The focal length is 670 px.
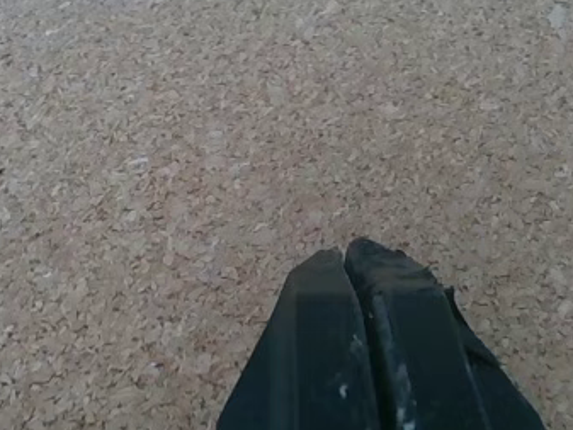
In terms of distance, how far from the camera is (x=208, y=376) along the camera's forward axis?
0.332 feet

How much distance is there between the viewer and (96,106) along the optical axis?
0.459ft

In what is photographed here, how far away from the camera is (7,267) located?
0.383 feet

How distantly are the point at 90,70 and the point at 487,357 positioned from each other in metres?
0.108

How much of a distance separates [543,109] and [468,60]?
2.0cm

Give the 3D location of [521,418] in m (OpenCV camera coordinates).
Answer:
(0.024, 0.021, 0.067)

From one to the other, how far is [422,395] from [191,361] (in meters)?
0.048

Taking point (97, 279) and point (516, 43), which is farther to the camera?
point (516, 43)

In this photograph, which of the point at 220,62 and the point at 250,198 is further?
the point at 220,62

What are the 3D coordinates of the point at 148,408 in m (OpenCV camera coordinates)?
(-0.020, 0.029, 0.099)

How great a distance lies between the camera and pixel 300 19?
0.498ft

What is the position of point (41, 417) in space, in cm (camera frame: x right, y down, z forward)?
(-3.6, 3.0, 10.0)

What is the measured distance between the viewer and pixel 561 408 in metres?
0.094

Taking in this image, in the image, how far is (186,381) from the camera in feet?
0.331

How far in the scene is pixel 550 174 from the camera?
0.119 meters

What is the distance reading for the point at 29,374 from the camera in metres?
0.104

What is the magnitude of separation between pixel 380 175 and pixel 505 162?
0.023m

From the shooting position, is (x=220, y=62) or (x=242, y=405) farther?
(x=220, y=62)

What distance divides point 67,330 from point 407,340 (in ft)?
0.201

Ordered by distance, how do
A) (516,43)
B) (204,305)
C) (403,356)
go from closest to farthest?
1. (403,356)
2. (204,305)
3. (516,43)

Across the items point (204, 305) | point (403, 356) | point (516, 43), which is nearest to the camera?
point (403, 356)

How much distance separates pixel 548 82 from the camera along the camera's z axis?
133 mm

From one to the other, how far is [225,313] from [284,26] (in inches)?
2.88
